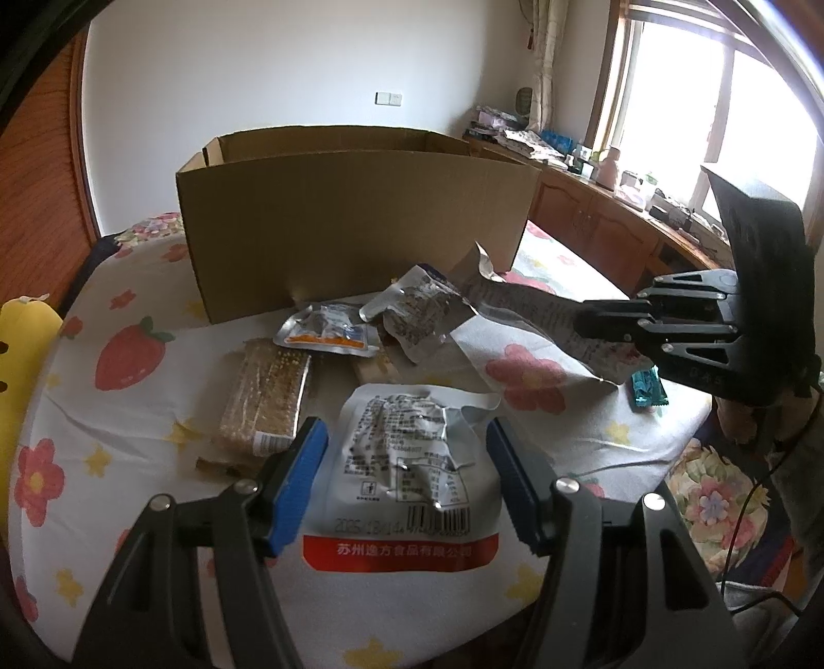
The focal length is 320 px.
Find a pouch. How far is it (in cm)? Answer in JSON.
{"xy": [526, 309], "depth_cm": 20.5}
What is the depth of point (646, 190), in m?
1.142
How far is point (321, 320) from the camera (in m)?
0.210
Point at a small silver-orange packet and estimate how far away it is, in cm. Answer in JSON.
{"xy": [326, 335], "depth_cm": 20.1}
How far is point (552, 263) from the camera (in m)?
0.389
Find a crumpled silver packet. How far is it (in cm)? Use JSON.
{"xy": [417, 314], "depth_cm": 23.1}
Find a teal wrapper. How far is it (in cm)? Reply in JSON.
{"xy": [648, 386], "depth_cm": 21.4}
